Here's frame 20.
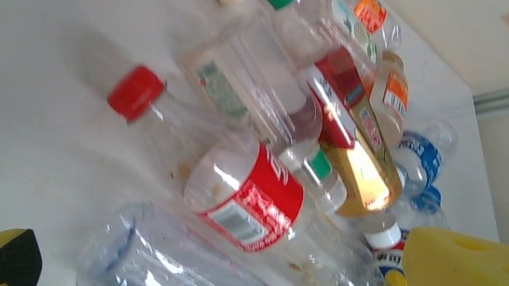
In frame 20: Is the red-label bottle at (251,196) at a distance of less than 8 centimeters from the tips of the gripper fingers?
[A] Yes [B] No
[B]
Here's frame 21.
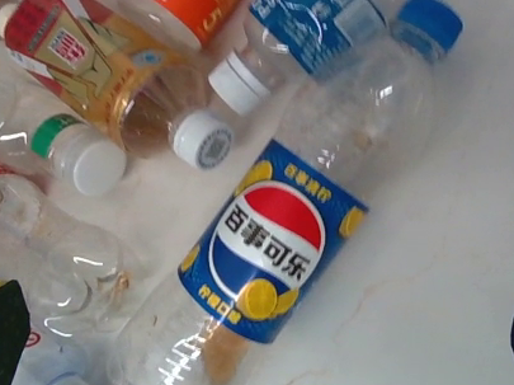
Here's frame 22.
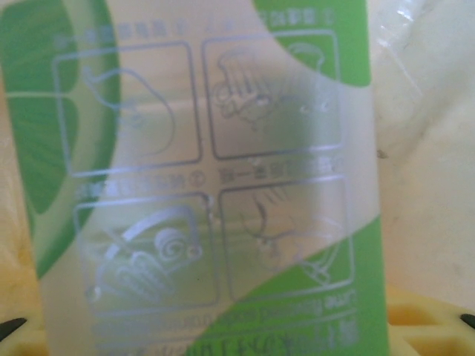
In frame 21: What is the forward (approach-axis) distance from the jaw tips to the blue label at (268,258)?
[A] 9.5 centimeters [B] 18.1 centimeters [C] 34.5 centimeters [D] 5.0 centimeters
[A]
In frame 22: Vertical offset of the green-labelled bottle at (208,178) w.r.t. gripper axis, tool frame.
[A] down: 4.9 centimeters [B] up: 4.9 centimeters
[B]
